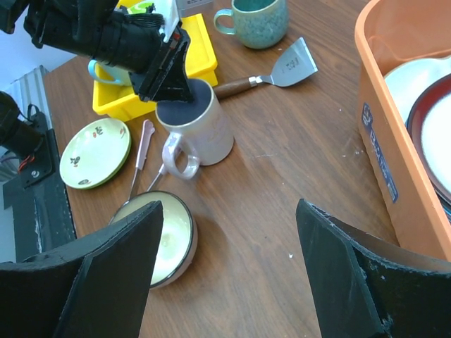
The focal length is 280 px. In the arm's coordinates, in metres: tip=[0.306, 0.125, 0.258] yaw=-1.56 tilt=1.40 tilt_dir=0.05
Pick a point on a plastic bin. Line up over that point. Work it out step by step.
Plastic bin: at (398, 32)
Going straight down, the gripper lands at: (278, 278)
Gap right in the image ≈ 0.184 m
Gap up in the image ≈ 0.260 m
Image right, in the arm's axes = (cos(yaw), sin(yaw)) = (cos(-1.56), sin(-1.56)) = (0.011, -1.000)
Image up, in the arm's axes = (-sin(yaw), cos(yaw)) = (1.000, 0.011)
Move = gap right × image right + gap up × image up = 0.184 × (0.011, -1.000) + 0.260 × (1.000, 0.011) = (0.262, -0.181) m
New position = tip + move = (0.306, 0.125) + (0.262, -0.181) = (0.568, -0.056) m
Distance to move = √(0.262² + (-0.181)²) = 0.318 m
Lined up before moving (within 0.02 m)? 0.318 ≥ 0.02, so no
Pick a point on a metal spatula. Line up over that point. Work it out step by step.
Metal spatula: at (294, 65)
Going straight down, the gripper lands at: (278, 278)
Gap right in the image ≈ 0.062 m
Gap up in the image ≈ 0.345 m
Image right, in the arm's axes = (cos(yaw), sin(yaw)) = (cos(-1.56), sin(-1.56)) = (0.011, -1.000)
Image up, in the arm's axes = (-sin(yaw), cos(yaw)) = (1.000, 0.011)
Move = gap right × image right + gap up × image up = 0.062 × (0.011, -1.000) + 0.345 × (1.000, 0.011) = (0.346, -0.058) m
New position = tip + move = (0.306, 0.125) + (0.346, -0.058) = (0.652, 0.067) m
Distance to move = √(0.346² + (-0.058)²) = 0.351 m
Lined up before moving (within 0.02 m)? 0.351 ≥ 0.02, so no
